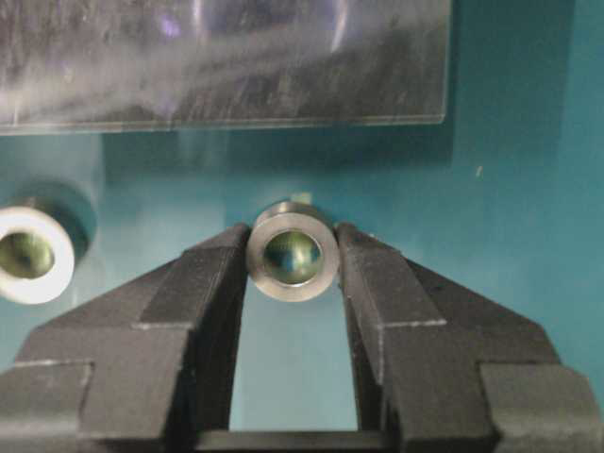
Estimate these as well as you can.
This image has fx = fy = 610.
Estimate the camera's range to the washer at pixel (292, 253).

0.176 metres

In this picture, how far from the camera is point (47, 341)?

0.084 metres

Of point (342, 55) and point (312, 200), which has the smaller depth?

point (342, 55)

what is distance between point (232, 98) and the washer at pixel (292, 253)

0.058 metres

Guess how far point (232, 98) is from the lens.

0.131 metres

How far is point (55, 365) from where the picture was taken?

0.079 metres

